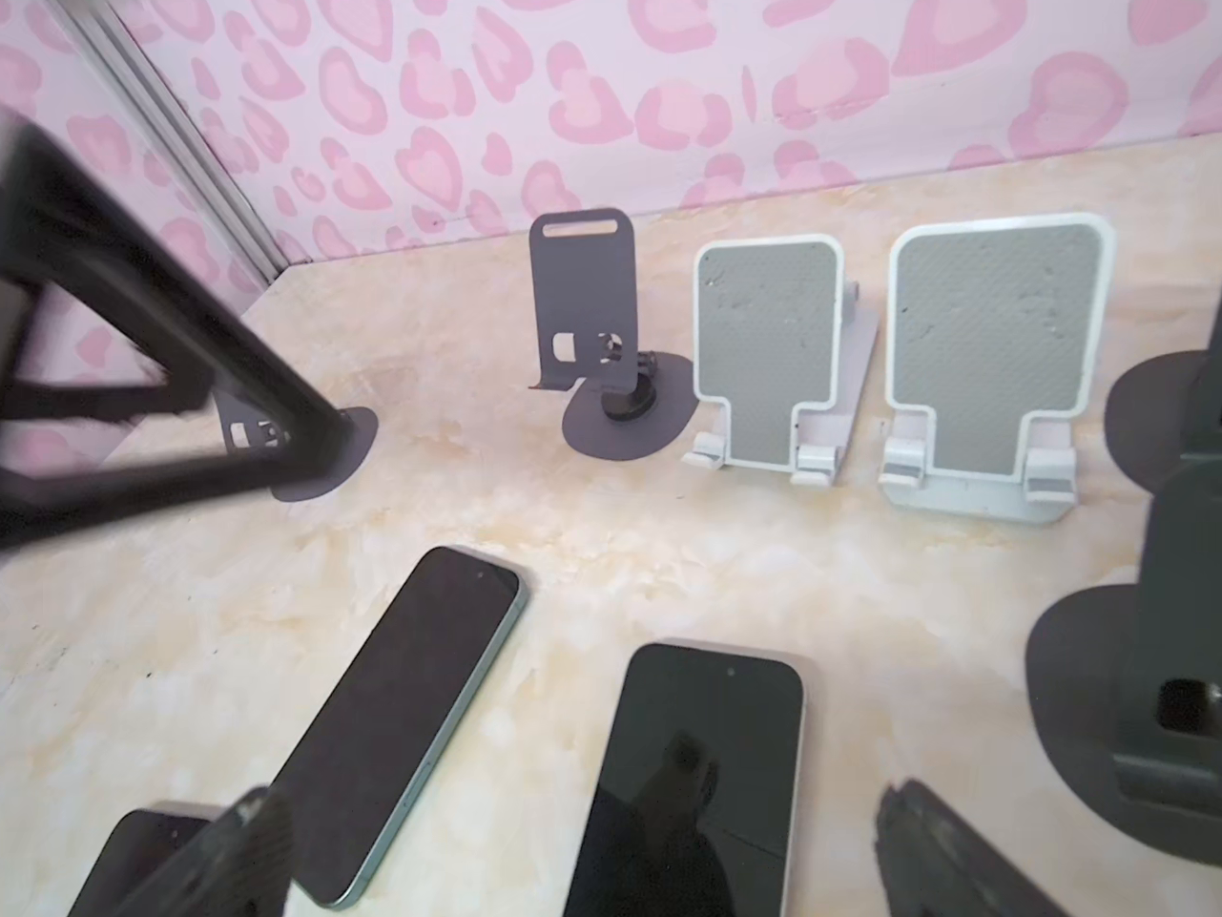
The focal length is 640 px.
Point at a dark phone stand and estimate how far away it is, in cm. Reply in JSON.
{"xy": [652, 411], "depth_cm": 37.0}
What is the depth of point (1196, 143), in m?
0.351
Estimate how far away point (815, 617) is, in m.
0.260
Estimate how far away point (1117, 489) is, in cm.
24.8
